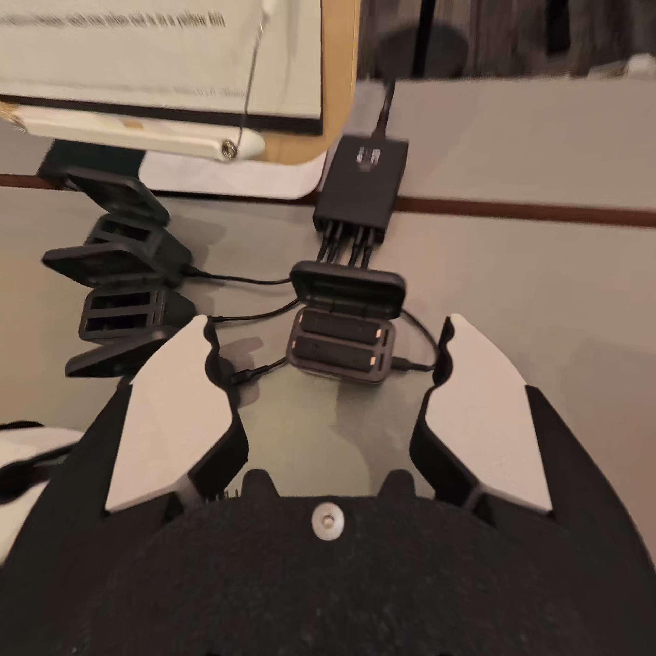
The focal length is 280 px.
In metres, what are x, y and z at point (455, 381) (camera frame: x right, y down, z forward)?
(0.039, 0.016, 0.084)

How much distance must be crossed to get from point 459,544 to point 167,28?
0.869ft

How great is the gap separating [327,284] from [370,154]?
0.545 feet

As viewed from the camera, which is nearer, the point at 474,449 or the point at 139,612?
the point at 139,612

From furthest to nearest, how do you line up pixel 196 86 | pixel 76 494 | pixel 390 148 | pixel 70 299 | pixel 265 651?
pixel 70 299, pixel 390 148, pixel 196 86, pixel 76 494, pixel 265 651

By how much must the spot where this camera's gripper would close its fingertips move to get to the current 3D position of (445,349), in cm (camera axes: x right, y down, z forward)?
(4.2, 1.6, -4.6)

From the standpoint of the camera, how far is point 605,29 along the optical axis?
114.9 cm

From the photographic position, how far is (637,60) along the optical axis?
107.1 cm

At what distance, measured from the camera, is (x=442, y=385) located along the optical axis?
83mm

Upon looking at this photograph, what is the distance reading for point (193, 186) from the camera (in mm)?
318

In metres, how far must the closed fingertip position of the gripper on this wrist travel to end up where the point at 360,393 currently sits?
0.12

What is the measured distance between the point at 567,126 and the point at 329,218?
0.26 m

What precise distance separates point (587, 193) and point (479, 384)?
11.71 inches

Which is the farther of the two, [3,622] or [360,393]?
[360,393]

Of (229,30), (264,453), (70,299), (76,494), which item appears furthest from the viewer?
(70,299)

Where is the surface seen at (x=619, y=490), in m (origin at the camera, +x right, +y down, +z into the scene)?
(0.205, 0.114, 0.194)

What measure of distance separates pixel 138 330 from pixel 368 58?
1.67 meters

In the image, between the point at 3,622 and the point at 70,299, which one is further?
the point at 70,299

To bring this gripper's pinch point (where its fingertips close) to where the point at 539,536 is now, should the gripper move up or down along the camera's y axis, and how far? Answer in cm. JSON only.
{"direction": "down", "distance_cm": 4.7}

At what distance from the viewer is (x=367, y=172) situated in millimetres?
263

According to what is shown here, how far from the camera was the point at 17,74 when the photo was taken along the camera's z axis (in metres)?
0.21

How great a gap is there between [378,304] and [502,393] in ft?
0.41

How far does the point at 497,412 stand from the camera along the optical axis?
2.93 inches

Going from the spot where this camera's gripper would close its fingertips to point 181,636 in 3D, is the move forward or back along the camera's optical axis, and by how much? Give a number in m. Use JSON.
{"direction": "back", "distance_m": 0.106}

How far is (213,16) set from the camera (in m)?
0.15

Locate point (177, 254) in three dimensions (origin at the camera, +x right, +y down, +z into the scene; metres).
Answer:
(-0.148, -0.073, 0.271)

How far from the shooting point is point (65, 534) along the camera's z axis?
0.167 feet
